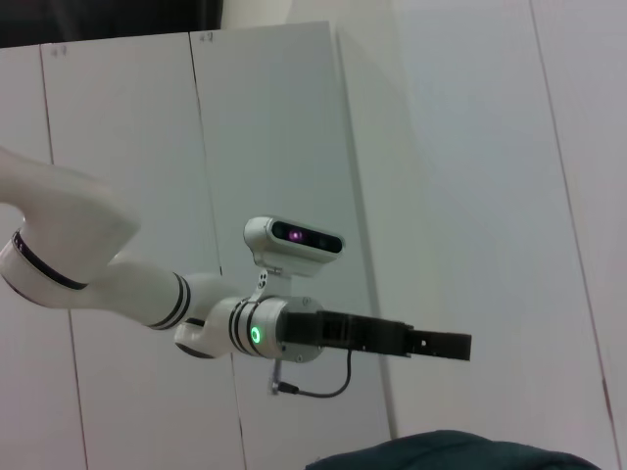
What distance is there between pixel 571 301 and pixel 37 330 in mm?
1195

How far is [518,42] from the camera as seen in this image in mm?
715

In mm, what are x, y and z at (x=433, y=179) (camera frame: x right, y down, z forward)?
(187, -95, 978)

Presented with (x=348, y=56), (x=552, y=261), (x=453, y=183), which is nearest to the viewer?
(x=552, y=261)

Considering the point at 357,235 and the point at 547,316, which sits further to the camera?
the point at 357,235

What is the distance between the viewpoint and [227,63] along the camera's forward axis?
4.529 feet

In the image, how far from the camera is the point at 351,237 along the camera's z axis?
137.8cm

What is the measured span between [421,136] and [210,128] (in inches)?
22.50

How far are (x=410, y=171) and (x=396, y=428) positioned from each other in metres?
0.627

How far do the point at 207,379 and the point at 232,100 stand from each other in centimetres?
64.7

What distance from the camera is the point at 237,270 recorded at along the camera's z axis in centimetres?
136.5

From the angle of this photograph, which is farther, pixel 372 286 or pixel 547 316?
pixel 372 286

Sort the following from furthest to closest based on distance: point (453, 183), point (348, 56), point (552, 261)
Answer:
point (348, 56), point (453, 183), point (552, 261)

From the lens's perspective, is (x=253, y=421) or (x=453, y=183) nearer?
(x=453, y=183)

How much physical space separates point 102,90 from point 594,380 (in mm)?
1179

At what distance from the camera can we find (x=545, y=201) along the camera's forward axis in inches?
27.84

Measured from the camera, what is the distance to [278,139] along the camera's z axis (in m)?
1.381

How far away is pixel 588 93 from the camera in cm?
61.8

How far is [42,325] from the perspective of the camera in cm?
139.8

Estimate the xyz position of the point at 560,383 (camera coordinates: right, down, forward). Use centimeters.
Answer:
(29.1, 17.7, 72.4)

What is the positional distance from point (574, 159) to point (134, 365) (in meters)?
1.072

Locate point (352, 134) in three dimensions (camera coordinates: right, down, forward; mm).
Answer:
(73, -235, 1355)

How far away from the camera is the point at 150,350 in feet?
4.476
